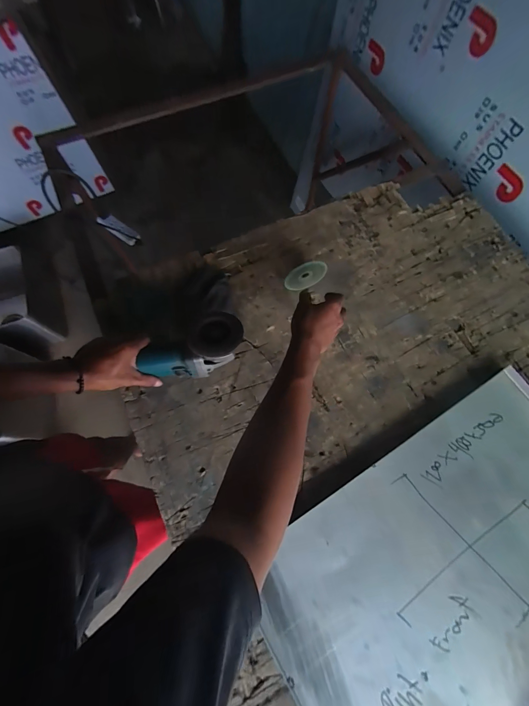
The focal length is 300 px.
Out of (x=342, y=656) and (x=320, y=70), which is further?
(x=320, y=70)

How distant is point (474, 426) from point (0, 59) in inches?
73.92

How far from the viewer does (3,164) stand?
1.35 m

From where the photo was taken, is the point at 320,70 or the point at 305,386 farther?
the point at 320,70

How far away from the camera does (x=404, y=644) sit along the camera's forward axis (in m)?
0.45

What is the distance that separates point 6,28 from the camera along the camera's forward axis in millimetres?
1025

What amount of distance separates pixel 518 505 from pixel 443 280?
0.45m

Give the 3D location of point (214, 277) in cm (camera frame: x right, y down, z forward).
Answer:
(-10.7, -16.1, 63.1)

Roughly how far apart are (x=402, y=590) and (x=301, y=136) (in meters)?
1.65

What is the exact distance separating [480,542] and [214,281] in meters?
0.67

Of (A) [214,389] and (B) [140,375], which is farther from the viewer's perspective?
(A) [214,389]

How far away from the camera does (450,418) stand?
0.55m

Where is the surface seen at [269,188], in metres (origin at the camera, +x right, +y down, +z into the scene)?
(0.028, -0.957, 1.716)

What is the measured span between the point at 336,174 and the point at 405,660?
1.38 m

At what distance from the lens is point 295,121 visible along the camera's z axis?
1.31 meters

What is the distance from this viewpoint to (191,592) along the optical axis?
188 millimetres

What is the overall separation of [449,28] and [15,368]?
3.978 feet

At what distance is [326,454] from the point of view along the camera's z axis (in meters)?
0.53

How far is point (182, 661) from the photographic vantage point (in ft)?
0.52

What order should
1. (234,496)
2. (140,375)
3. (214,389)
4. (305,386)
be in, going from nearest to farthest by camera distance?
(234,496) < (305,386) < (140,375) < (214,389)

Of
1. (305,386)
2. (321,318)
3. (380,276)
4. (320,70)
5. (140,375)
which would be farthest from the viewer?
(320,70)

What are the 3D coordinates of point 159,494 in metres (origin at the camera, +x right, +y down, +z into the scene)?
(-0.181, 0.244, 0.510)

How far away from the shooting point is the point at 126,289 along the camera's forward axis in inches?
25.64
